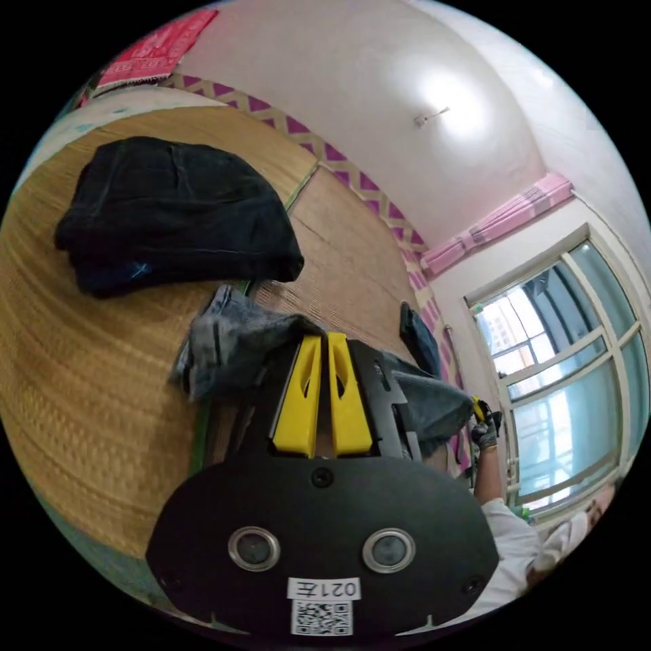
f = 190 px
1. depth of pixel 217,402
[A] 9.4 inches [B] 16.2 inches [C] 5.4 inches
A
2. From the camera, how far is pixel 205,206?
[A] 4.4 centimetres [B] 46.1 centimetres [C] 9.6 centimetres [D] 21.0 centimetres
D
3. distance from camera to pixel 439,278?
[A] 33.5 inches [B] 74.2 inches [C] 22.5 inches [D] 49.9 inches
B
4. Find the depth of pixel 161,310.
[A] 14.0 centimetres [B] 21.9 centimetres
B
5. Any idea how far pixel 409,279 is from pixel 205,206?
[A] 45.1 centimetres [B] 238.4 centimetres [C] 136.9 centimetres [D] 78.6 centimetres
C
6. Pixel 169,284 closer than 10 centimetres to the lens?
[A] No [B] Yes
A
